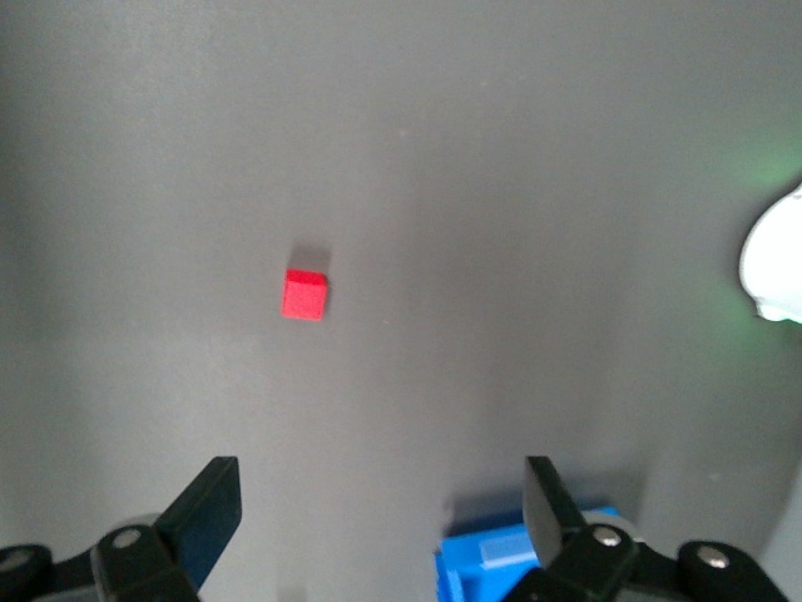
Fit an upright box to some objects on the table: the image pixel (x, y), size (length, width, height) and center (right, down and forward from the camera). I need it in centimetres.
1. red cube: [305, 295], [4.1, 3.9, 3.2], [-9.3, -0.7, 46.7] cm

